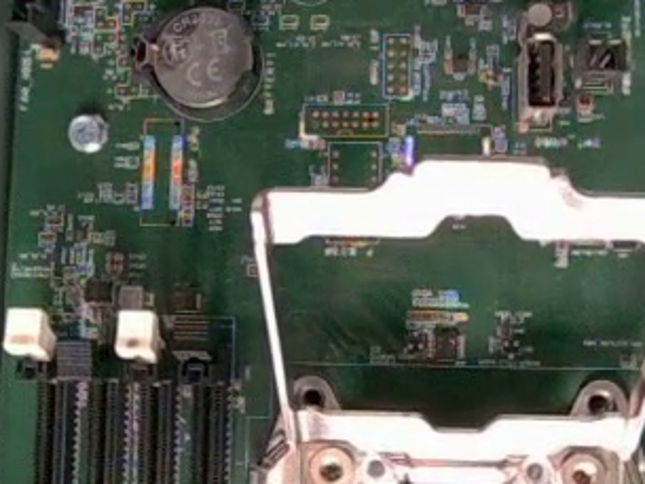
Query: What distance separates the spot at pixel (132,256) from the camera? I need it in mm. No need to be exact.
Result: 170
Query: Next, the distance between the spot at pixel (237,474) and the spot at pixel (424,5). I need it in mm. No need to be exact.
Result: 100
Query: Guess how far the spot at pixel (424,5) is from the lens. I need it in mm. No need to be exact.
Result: 168
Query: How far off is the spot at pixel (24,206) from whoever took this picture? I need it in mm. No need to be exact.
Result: 173
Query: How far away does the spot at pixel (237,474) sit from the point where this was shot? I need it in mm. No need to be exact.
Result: 161
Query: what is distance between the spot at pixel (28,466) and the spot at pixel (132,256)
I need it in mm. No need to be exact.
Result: 45
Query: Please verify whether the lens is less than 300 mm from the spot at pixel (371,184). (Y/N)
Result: Y.
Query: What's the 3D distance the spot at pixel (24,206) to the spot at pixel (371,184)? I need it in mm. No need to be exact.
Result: 70
